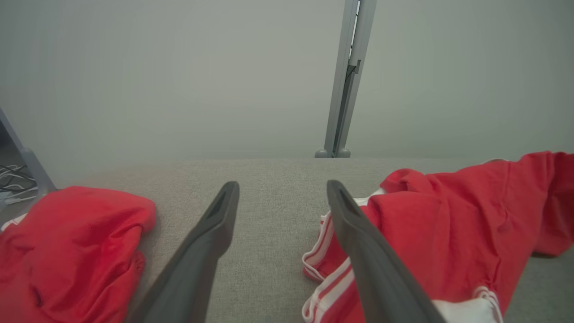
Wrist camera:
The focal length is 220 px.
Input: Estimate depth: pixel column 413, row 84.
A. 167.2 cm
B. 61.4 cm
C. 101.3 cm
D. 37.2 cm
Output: B
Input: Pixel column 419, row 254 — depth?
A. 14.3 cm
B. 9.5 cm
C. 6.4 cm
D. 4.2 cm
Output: A
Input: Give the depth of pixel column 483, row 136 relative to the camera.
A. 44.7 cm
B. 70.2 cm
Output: B
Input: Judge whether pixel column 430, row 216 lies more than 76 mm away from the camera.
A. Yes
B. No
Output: A
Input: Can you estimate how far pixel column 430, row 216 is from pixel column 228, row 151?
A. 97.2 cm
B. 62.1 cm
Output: B
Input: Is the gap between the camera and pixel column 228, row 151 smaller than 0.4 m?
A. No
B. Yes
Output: A
